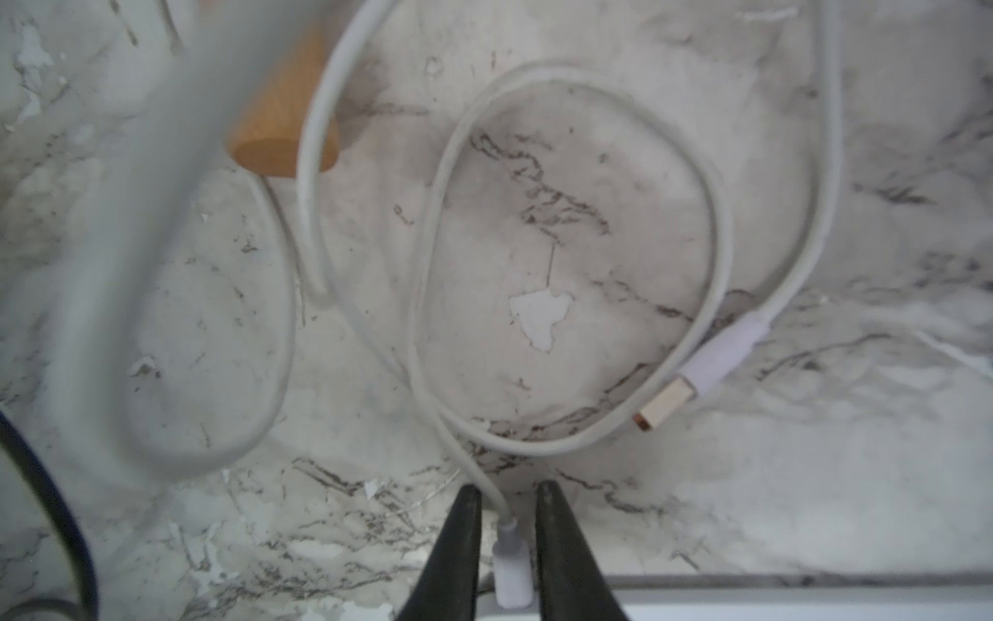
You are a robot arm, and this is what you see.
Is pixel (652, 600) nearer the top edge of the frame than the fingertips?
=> no
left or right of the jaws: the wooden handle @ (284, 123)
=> left
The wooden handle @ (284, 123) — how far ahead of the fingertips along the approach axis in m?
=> 0.014 m
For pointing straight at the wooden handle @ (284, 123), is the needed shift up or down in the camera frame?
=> up
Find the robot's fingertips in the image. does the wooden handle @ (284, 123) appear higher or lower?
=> higher
